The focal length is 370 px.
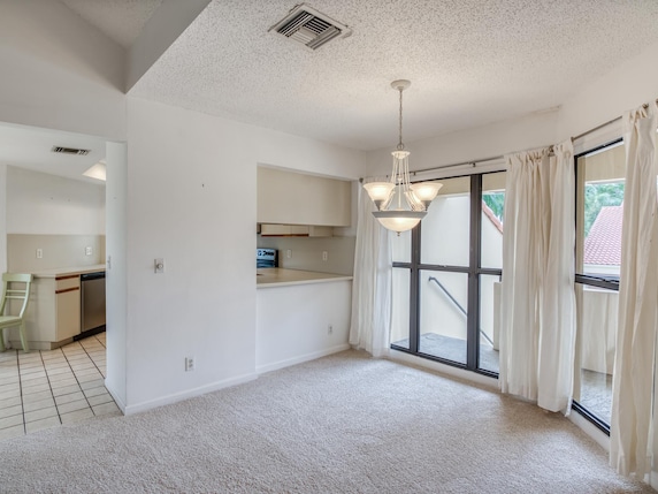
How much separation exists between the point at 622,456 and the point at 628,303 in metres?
0.86

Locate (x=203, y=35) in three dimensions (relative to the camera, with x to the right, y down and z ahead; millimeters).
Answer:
(-690, -1159, 2031)

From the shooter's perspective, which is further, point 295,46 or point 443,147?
point 443,147

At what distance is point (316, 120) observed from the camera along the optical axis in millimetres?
3545

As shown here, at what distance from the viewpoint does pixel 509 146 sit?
3.42 meters

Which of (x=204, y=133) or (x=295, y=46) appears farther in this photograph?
(x=204, y=133)

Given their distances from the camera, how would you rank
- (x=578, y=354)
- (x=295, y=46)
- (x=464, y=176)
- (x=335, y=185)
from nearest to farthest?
(x=295, y=46) < (x=578, y=354) < (x=464, y=176) < (x=335, y=185)

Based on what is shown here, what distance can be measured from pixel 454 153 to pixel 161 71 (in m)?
2.80

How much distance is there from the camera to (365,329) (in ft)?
15.1

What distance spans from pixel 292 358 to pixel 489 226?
2.54m

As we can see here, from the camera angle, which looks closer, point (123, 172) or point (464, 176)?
point (123, 172)

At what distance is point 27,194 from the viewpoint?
496 cm

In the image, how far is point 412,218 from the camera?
2.41m

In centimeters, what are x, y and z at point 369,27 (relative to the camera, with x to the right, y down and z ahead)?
(21, -116, 195)

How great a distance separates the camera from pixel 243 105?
3139 mm

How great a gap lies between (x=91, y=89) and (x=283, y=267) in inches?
147

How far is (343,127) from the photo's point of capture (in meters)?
3.75

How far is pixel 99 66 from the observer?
2.77m

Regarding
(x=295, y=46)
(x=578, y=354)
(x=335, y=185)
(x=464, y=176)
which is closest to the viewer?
(x=295, y=46)

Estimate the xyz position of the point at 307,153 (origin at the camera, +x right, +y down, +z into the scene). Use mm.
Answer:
(-240, -1049, 4176)

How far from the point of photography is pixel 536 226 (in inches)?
121

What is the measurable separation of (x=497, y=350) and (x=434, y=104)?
2.62 meters

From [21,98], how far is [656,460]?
443 cm
